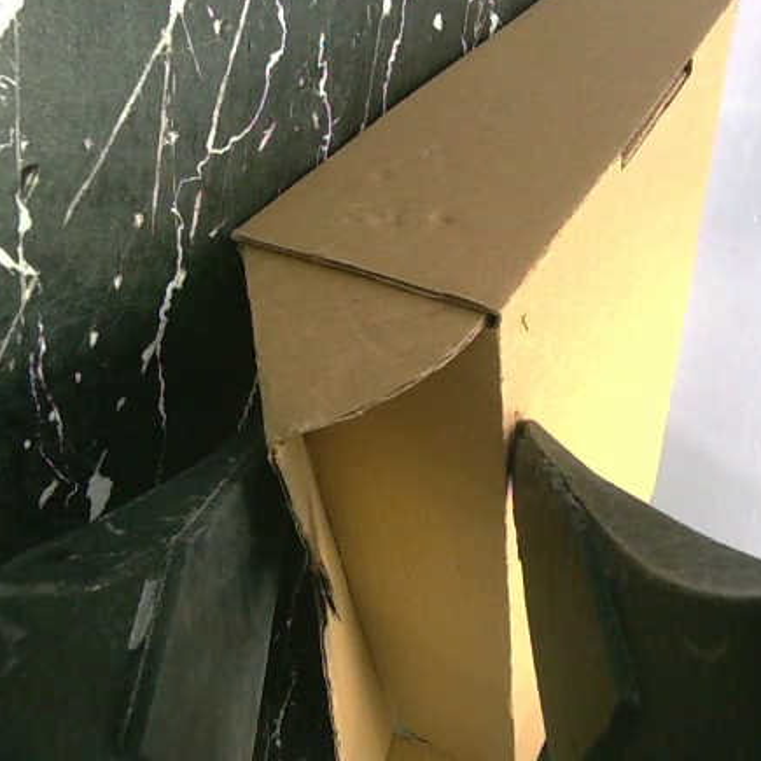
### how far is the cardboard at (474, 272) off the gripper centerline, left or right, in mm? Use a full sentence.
To be in line with the cardboard, the fingertips should slide 14 millimeters to the right.

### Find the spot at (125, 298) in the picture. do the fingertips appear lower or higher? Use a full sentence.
In the picture, the fingertips appear lower than the spot at (125, 298).

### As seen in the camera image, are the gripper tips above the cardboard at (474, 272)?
No.

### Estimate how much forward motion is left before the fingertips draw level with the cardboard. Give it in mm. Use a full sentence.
Along where the gripper points, the separation between its tips and the cardboard is 6 millimeters.

